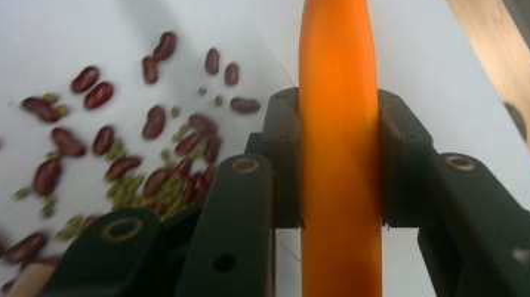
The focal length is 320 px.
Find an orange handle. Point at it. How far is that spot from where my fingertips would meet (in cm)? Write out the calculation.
Where the fingertips would meet: at (334, 138), depth ≈ 11.2 cm
Orange handle: at (341, 235), depth ≈ 8.3 cm
Ahead = object depth - fingertip depth = 8.3 - 11.2 = -2.9 cm
Right of the fingertips ≈ 0.0 cm
Down from the fingertips ≈ 2.4 cm
Distance = √(ahead² + right² + down²) = √((-2.9)² + 0.0² + 2.4²) = 3.8 cm
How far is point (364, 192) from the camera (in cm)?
8.4
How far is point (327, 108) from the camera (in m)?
0.082
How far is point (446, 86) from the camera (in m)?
0.251
